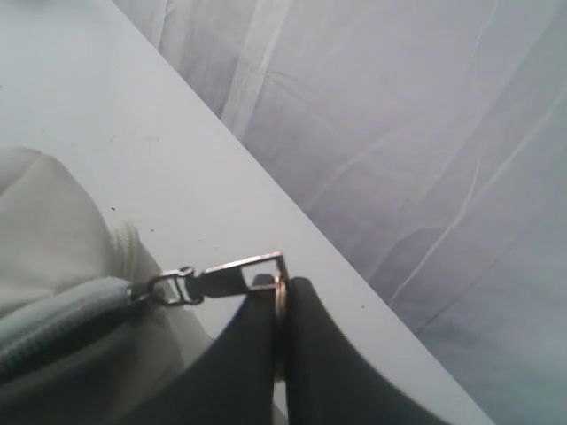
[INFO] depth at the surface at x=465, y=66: 44 cm
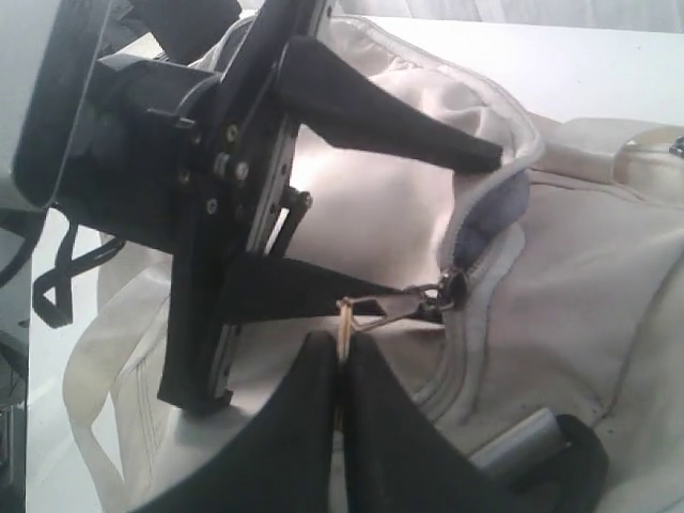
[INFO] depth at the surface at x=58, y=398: 56 cm
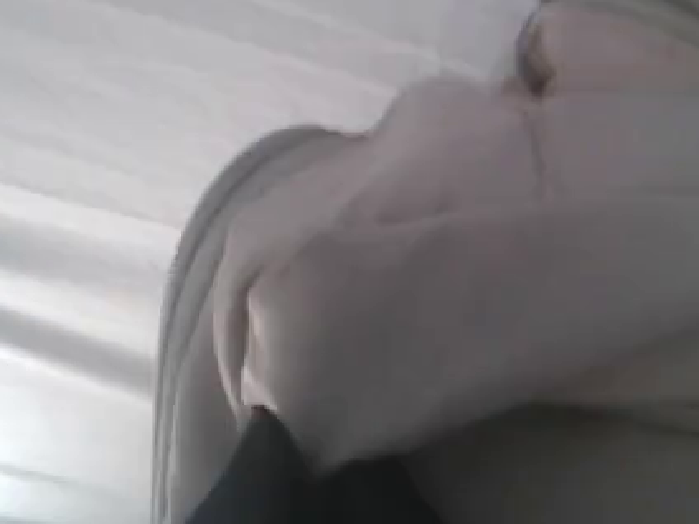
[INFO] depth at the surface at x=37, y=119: 79 cm
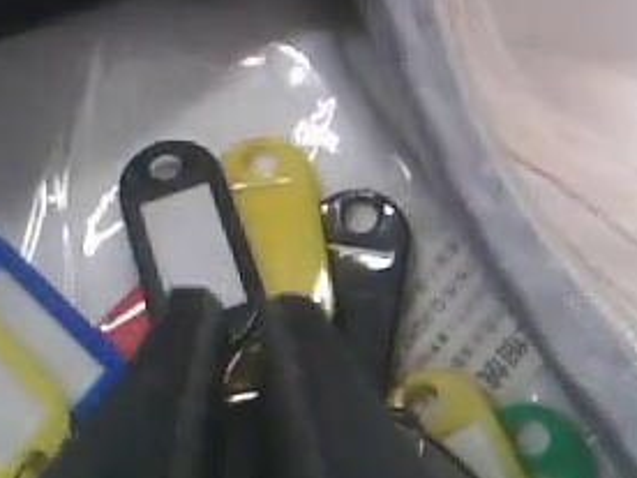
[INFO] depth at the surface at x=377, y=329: 22 cm
